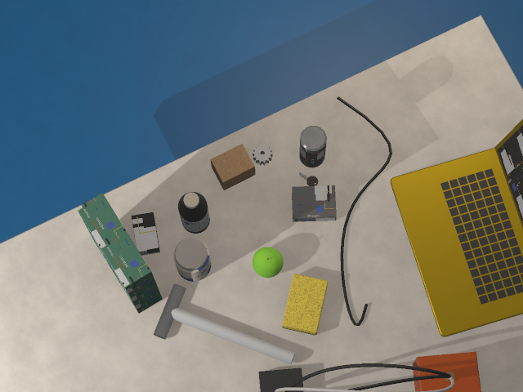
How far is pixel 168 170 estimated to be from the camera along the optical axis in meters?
3.190

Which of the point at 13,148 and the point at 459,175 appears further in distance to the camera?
the point at 13,148

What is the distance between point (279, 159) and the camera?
3.193 metres

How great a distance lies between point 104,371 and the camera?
3089 millimetres

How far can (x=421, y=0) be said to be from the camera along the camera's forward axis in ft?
13.807

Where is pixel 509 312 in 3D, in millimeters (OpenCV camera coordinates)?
(499, 234, 3097)

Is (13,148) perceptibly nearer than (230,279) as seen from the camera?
No

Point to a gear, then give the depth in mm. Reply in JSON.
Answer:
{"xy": [262, 151], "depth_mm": 3178}

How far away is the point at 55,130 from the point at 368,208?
1251 millimetres

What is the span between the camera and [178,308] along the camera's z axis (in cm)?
310.4

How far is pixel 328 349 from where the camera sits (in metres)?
3.095

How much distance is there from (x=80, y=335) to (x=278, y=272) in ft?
1.374

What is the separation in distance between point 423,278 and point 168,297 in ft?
1.696

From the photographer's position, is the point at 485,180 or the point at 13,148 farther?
the point at 13,148

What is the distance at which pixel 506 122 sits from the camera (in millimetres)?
3207

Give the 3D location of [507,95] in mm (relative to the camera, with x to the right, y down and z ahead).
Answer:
(514, -209, 3222)

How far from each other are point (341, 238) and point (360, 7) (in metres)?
1.222

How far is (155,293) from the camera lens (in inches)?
119.63
